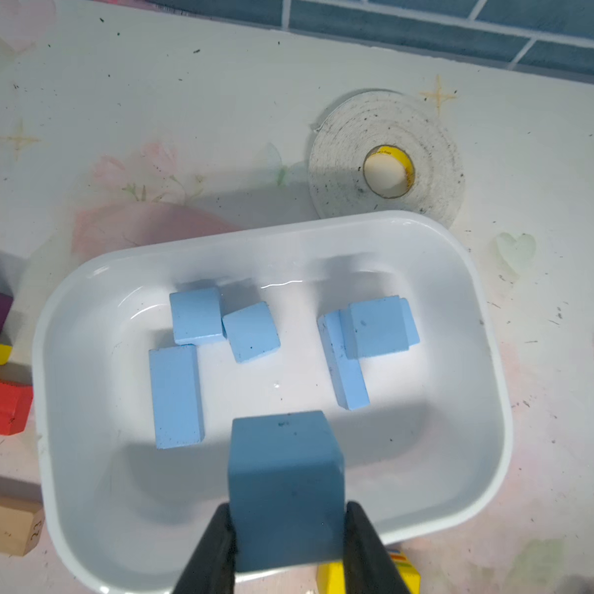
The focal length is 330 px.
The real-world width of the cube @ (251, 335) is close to 3.0 cm.
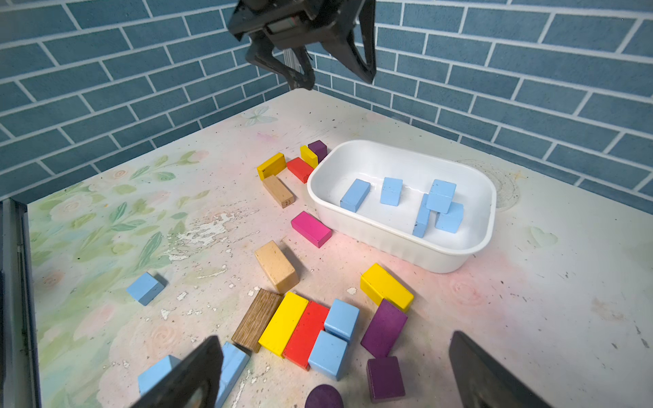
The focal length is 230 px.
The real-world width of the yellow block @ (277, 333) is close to 2.8 cm.
